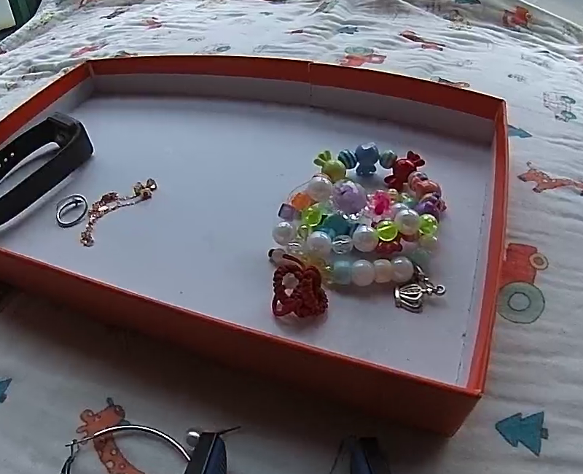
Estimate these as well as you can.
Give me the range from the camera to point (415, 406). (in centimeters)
11.3 cm.

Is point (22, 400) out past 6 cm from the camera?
Yes.

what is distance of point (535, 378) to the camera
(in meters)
0.133 m.

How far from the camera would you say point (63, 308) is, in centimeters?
16.5 cm.

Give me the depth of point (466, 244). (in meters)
0.179 m.

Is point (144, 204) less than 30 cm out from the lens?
Yes.

